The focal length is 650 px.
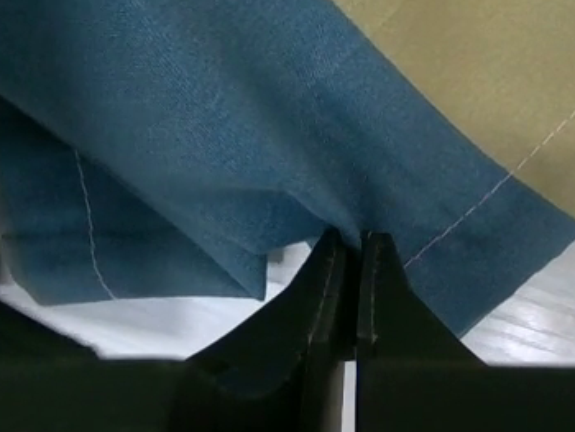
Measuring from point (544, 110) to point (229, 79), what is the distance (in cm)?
6.7

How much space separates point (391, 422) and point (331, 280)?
80mm

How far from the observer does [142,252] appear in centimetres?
16.0

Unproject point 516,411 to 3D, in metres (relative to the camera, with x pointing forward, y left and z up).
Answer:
(0.031, -0.011, -0.010)

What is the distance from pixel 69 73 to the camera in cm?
13.9

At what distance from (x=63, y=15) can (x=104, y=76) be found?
0.01m

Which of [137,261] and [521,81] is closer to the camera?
[521,81]

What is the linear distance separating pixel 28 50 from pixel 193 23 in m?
0.04

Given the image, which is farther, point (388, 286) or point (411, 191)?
point (411, 191)

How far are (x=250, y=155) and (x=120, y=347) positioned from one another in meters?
0.07

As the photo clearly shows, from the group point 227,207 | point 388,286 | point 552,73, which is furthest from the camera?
point 227,207

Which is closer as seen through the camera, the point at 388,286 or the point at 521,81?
the point at 388,286

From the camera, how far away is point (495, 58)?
0.13 meters

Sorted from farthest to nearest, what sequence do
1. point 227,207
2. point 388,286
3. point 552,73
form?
point 227,207 → point 552,73 → point 388,286

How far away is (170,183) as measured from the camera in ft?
0.48

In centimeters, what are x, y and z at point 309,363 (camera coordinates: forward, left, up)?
(7.8, -0.3, -1.7)

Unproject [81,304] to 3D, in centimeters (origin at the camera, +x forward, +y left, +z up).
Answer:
(17.2, 5.1, -2.2)

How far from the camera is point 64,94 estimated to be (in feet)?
0.47

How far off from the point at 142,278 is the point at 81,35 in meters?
0.06

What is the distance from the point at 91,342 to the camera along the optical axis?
17.7 centimetres

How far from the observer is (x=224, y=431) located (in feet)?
0.16

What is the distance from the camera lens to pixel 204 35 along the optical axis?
0.13 m

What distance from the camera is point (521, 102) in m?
0.13
